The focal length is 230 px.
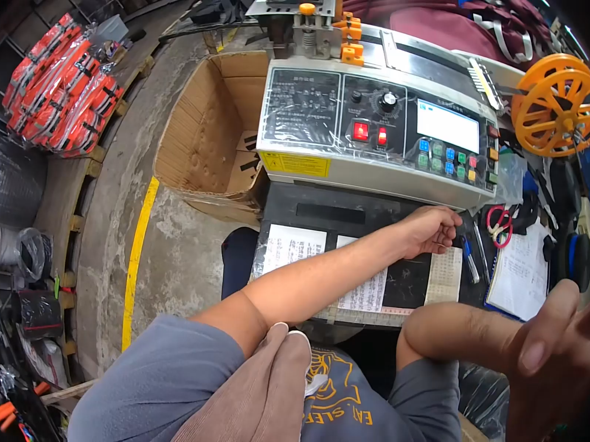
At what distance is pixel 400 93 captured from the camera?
10.46 inches

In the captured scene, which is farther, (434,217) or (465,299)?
(465,299)

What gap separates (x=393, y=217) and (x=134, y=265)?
1.369 metres

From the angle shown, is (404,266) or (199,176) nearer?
(404,266)

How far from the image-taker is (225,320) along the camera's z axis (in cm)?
23.9

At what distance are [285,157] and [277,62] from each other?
15.3cm

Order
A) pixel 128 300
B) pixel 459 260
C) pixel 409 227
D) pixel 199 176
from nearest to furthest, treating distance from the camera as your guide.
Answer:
pixel 409 227 < pixel 459 260 < pixel 199 176 < pixel 128 300

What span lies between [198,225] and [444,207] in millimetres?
1117

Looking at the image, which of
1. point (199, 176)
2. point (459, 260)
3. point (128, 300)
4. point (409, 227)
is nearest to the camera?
point (409, 227)

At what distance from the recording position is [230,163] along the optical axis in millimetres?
857

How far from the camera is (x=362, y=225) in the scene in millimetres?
399

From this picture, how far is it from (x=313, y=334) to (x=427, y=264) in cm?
74.9

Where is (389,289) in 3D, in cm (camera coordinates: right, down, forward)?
(17.0, 12.1, 36.9)

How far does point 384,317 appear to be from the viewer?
0.358 m

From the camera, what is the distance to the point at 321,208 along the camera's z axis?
1.341 ft

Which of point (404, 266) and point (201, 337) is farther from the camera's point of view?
point (404, 266)

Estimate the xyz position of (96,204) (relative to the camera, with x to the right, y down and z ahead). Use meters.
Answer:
(-1.513, -0.141, 1.241)

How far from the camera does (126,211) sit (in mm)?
1183

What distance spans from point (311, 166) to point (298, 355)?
0.265 m

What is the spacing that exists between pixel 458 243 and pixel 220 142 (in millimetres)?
775

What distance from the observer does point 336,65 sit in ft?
0.897

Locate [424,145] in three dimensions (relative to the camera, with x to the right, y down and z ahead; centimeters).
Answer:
(18.7, -10.8, 27.4)

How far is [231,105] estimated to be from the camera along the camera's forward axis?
0.738m
